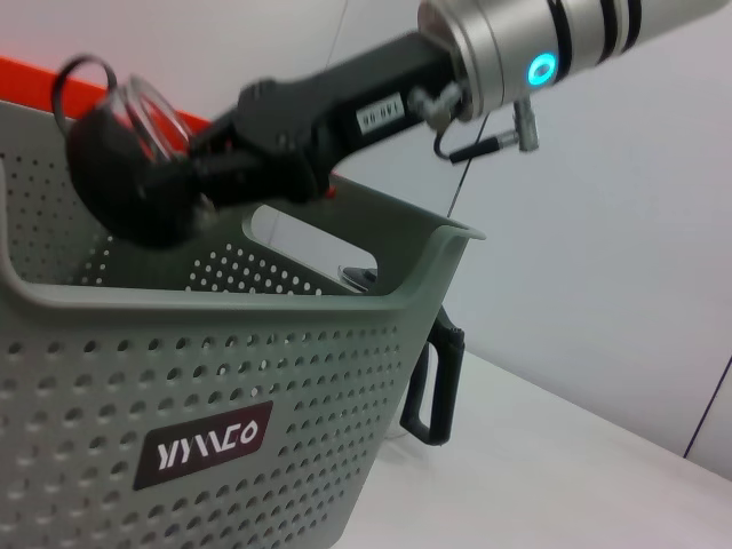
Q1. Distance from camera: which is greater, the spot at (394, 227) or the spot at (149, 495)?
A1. The spot at (394, 227).

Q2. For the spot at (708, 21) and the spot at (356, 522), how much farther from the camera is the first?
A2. 40.4 cm.

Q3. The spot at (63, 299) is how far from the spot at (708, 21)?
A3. 87.8 cm.

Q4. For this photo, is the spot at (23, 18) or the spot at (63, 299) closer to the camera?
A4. The spot at (63, 299).

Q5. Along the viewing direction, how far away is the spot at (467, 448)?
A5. 60.7 cm.

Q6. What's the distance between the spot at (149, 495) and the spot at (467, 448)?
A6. 42.0 cm.

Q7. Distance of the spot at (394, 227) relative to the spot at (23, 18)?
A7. 23.8 cm.

